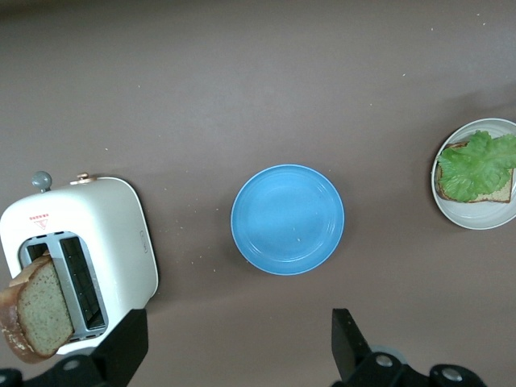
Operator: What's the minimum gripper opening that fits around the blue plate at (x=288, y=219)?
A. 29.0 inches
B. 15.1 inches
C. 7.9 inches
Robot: C
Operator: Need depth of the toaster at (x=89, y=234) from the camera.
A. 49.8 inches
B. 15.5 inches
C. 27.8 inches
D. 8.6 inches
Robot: B
